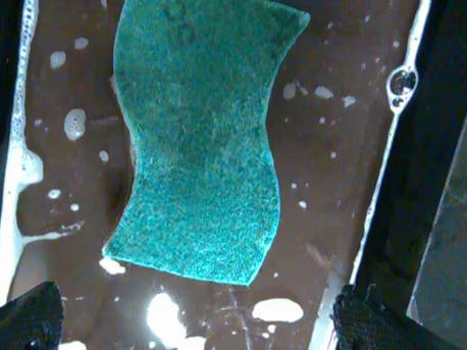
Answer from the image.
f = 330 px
Lining up the fingers on the green sponge near 202,49 means moving them 0.2cm to the right and 6.1cm up.
To be level with the green sponge near 202,49, the gripper must still advance 8.6cm.
